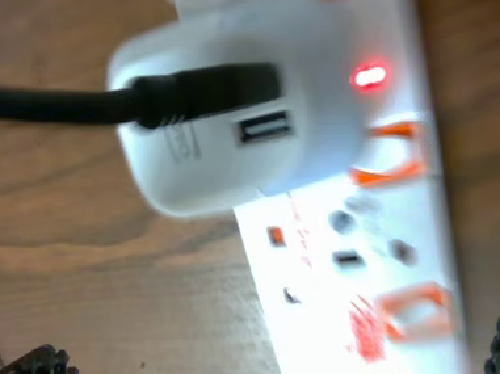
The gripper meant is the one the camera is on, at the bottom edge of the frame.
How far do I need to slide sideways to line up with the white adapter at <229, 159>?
About 0.8 cm to the left.
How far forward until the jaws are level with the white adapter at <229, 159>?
Something like 2.8 cm.
